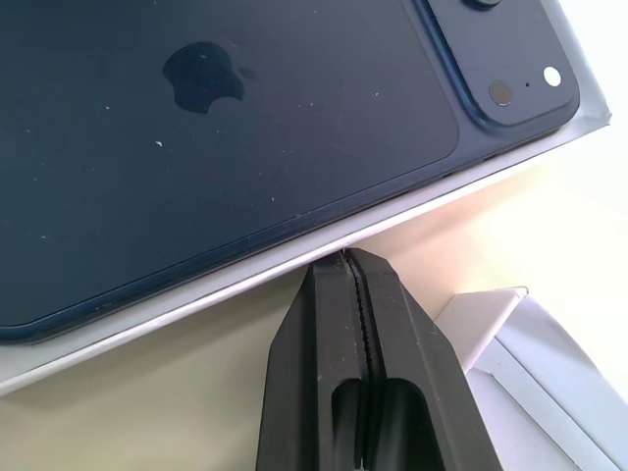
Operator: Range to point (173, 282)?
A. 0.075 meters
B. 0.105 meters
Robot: A
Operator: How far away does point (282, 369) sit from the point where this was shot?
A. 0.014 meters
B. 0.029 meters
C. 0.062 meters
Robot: C
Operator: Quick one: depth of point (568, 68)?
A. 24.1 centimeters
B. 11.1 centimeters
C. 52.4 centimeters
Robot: B
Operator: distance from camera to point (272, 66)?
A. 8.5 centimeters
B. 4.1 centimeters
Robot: A
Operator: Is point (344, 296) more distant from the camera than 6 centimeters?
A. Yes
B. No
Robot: A
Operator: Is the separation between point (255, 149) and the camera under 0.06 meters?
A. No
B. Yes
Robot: A
